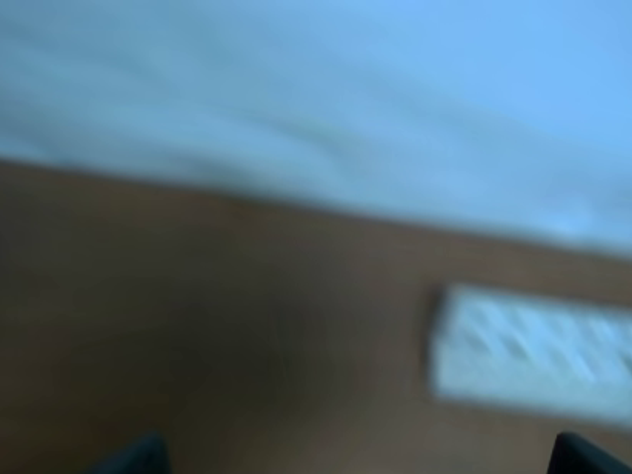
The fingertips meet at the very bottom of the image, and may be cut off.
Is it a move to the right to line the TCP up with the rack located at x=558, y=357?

yes

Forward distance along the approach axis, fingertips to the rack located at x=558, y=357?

Roughly 24.3 cm.

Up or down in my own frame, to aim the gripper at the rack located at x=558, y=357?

Down.

